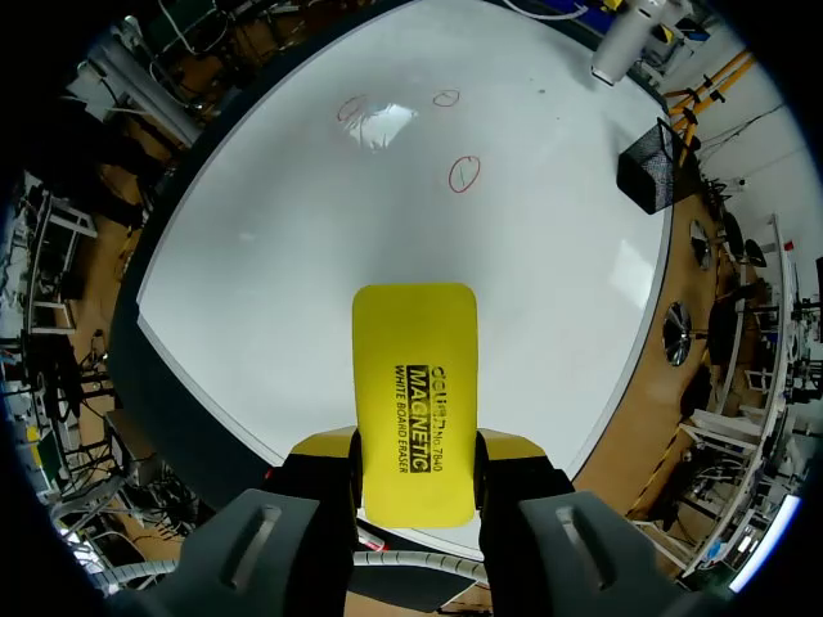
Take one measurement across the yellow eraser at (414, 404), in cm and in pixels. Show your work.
Physical size ≈ 4.3 cm
Endpoints: (356, 404), (476, 404)
Apparent size = 476 - 356 = 120 px
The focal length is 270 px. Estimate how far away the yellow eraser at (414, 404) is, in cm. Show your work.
Depth = focal length * physical size / apparent size = 270 * 4.3 / 120 = 9.7 cm
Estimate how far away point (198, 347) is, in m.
0.225
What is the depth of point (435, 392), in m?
0.092
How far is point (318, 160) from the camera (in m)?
0.237
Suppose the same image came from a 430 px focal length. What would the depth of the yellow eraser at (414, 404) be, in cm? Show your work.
Depth = focal length * physical size / apparent size = 430 * 4.3 / 120 = 15.4 cm
